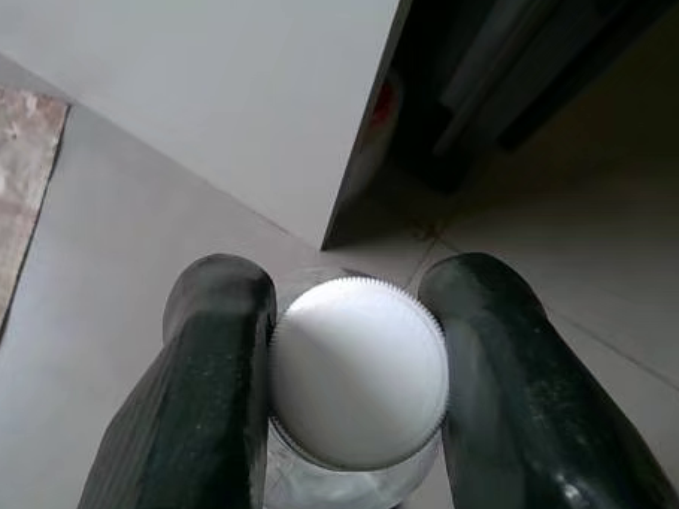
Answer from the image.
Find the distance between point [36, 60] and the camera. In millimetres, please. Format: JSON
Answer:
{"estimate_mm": 637}
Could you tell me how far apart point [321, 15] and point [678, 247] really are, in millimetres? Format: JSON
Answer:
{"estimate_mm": 741}
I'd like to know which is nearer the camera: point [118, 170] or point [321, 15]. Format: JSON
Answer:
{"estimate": "point [321, 15]"}
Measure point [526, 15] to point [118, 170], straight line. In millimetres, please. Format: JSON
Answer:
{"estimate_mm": 495}
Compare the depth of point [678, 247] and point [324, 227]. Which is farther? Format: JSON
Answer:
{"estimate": "point [678, 247]"}
